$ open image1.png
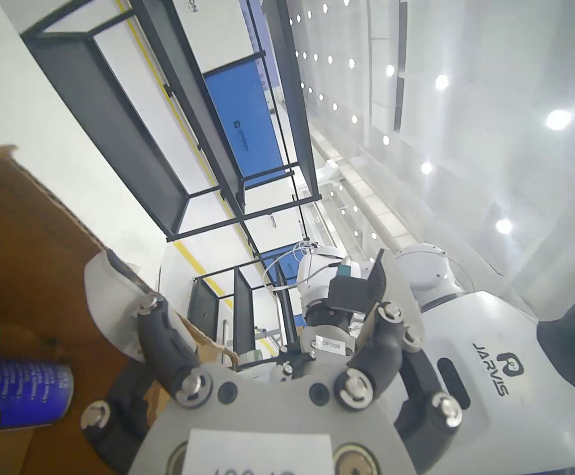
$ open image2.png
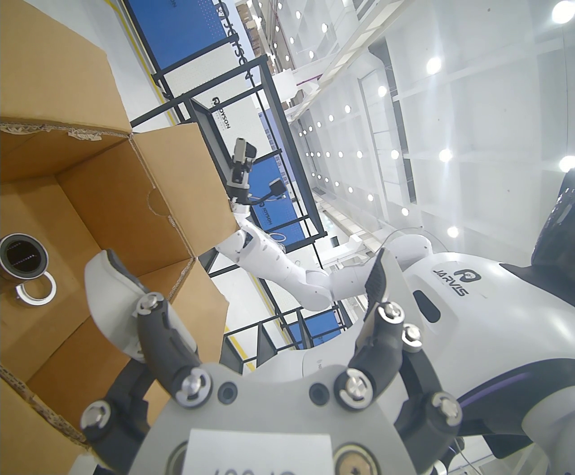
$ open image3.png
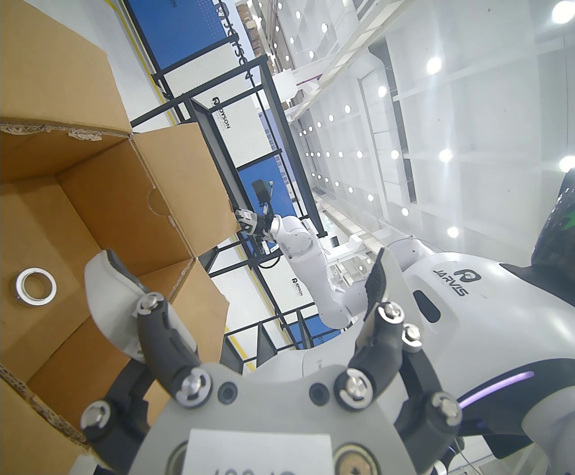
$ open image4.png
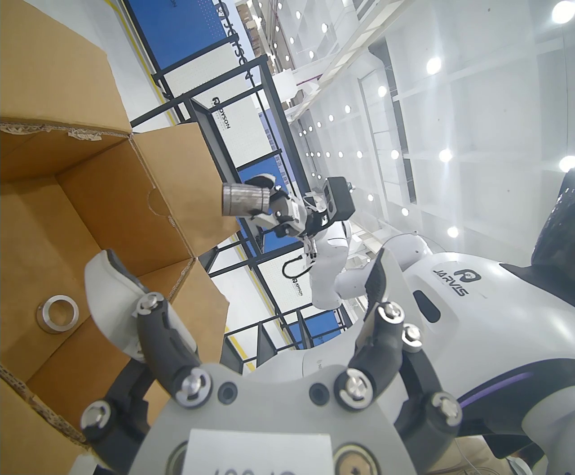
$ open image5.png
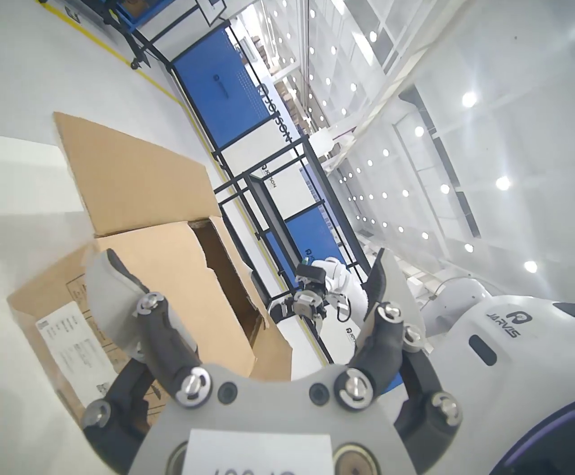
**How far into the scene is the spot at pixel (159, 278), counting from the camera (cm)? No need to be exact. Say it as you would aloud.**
Twenty-three centimetres.

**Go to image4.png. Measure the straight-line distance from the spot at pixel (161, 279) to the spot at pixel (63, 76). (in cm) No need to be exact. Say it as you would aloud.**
Twenty-nine centimetres.

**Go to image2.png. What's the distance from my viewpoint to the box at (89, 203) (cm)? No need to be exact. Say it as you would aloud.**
Thirty-six centimetres.

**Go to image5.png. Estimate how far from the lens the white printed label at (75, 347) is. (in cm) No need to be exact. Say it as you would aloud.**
Twenty-one centimetres.

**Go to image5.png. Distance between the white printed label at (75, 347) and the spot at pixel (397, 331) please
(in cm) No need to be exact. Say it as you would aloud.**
Twenty-nine centimetres.

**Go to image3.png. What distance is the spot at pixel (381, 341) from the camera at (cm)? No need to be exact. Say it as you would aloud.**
Seven centimetres.

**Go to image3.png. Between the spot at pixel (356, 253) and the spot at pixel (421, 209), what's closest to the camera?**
The spot at pixel (421, 209).

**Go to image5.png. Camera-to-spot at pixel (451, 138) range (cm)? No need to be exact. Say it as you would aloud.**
Four hundred five centimetres.

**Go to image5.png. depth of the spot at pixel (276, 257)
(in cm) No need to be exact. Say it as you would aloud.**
Three hundred thirty-four centimetres.

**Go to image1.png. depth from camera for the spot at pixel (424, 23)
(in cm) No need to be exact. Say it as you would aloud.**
Three hundred twenty centimetres.

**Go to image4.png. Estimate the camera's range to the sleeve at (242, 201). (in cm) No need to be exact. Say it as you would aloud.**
Thirty-seven centimetres.

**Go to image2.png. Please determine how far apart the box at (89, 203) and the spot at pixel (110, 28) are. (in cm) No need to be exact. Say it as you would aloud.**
Two hundred eighty centimetres.

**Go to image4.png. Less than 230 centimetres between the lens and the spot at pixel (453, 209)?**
No.

